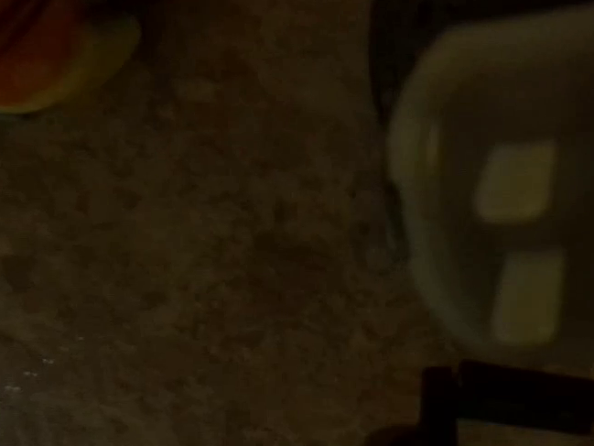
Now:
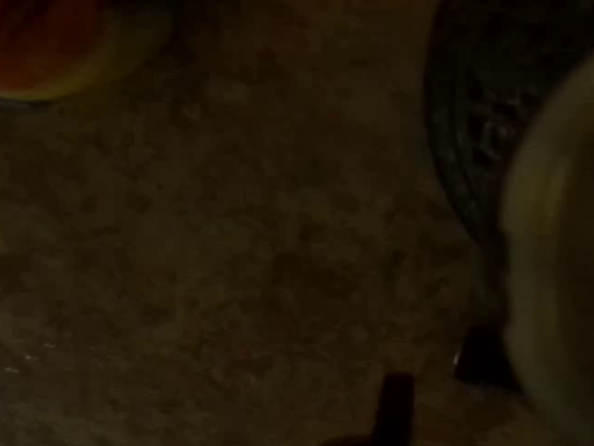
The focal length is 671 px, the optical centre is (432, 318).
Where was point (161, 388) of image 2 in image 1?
[165, 368]
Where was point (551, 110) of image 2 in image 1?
[414, 85]
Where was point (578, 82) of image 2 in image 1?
[431, 62]
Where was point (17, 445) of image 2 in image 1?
[40, 432]
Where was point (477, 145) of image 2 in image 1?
hidden
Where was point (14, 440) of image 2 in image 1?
[37, 428]
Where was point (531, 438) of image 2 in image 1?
hidden
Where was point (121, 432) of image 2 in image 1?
[133, 412]
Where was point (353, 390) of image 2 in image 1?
[338, 354]
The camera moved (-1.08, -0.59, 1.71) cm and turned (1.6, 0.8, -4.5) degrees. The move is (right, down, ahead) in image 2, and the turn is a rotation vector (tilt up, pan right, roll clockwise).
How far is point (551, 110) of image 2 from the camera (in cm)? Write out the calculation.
In image 1: (414, 85)
Lens distortion: small
Corrected for the turn = (414, 85) rotated by (-1.6, -0.8, 4.5) degrees = (422, 105)
Disparity in x = 422 - 551 = -129 px
Pixels from centre = 422 - 432 = -10 px
Depth = (focal length * move right - pixels from centre * move ahead) / disparity = (671 * (-1.08) - (-10) * 1.71) / (-129) = (-724.68 - (-17.1)) / (-129) = -707.58 / (-129) = 5.5 cm
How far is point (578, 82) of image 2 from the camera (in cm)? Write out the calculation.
In image 1: (431, 62)
Lens distortion: small
Corrected for the turn = (431, 62) rotated by (-1.6, -0.8, 4.5) degrees = (441, 84)
Disparity in x = 441 - 578 = -137 px
Pixels from centre = 441 - 432 = 9 px
Depth = (focal length * move right - pixels from centre * move ahead) / disparity = (671 * (-1.08) - 9 * 1.71) / (-137) = (-724.68 - 15.39) / (-137) = -740.07 / (-137) = 5.4 cm
